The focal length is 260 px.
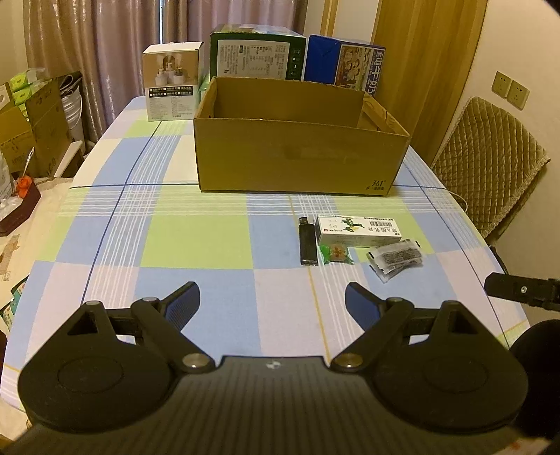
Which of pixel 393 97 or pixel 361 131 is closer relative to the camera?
pixel 361 131

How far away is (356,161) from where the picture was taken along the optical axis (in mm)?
396

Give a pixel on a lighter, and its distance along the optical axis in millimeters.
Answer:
(308, 242), 357 millimeters

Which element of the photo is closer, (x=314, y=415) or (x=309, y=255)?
(x=314, y=415)

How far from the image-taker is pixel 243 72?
0.499 meters

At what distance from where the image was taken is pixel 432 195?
49.1 cm

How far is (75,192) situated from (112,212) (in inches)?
4.75

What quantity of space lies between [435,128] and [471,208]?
39.4 centimetres

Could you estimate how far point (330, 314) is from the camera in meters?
0.290

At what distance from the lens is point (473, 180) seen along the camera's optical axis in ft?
2.519

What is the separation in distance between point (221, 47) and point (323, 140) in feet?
1.037

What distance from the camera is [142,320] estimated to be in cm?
7.7

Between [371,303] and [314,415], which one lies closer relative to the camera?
[314,415]

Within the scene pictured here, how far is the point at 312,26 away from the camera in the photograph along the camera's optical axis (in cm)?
106.5

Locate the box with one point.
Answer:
(298,158)

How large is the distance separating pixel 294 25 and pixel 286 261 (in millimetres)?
1496

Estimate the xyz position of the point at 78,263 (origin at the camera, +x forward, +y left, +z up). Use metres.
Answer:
(0.288, 0.272, -0.058)

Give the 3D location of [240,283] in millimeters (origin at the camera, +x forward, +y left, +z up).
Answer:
(308, 40, -74)

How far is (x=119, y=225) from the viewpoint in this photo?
0.348 metres
